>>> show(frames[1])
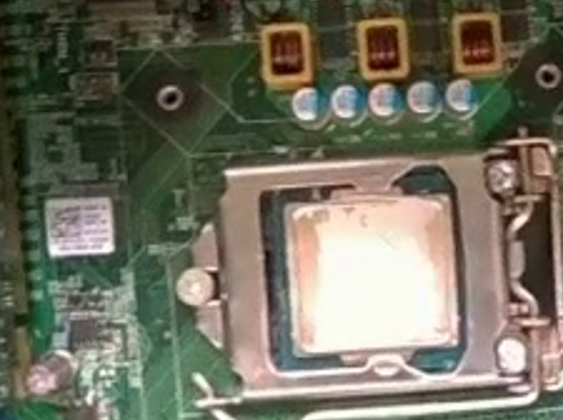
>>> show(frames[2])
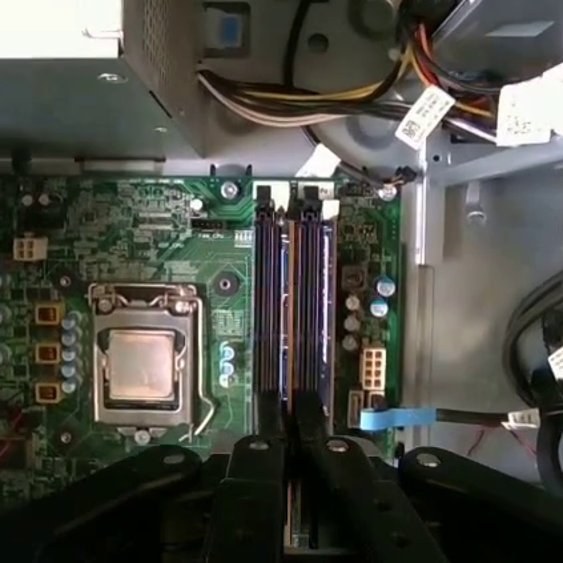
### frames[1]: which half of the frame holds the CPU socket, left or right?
right

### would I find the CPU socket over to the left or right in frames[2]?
left

